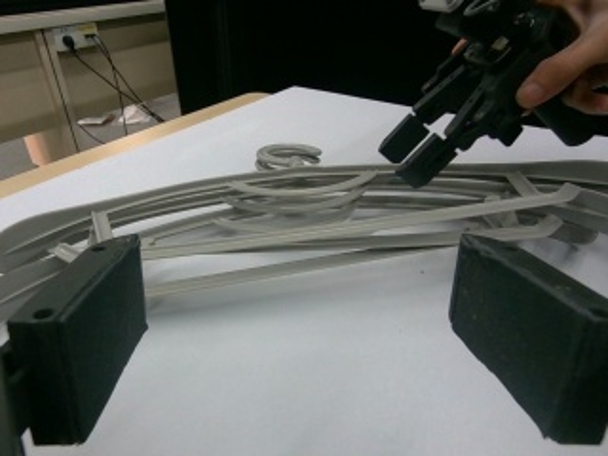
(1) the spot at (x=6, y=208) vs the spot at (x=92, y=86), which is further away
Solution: spot at (x=92, y=86)
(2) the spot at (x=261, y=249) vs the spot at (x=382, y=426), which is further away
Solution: spot at (x=261, y=249)
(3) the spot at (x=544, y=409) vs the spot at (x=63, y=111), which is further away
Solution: spot at (x=63, y=111)
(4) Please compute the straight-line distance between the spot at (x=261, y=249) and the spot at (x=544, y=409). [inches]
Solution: 9.0
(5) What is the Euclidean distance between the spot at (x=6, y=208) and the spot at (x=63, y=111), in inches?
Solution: 53.2
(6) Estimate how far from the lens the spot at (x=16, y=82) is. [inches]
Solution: 52.1
